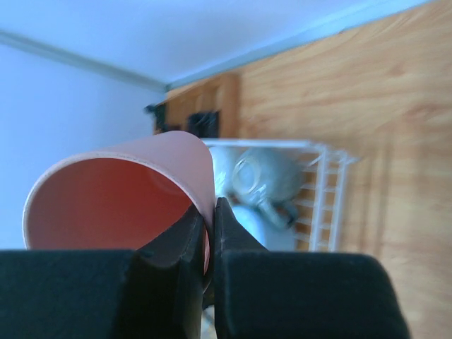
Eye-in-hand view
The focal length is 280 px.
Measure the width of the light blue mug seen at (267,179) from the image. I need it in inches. That'd be about 3.9 in.
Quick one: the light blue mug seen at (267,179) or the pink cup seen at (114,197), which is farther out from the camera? Looks like the light blue mug.
